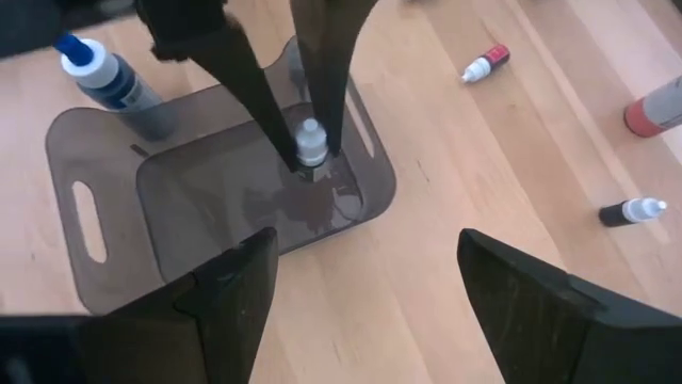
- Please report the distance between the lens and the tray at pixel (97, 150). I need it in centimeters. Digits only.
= 24.1
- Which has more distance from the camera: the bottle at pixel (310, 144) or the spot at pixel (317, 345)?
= spot at pixel (317, 345)
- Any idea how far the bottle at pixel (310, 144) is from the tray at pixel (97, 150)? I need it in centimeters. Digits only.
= 17.5
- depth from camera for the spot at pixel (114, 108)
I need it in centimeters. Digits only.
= 24.5
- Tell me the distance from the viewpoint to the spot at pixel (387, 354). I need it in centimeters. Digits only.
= 26.4
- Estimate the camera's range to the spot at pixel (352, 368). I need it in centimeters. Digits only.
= 26.1
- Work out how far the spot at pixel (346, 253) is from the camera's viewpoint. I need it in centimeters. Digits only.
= 28.3
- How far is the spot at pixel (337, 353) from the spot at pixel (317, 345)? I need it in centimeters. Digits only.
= 1.7
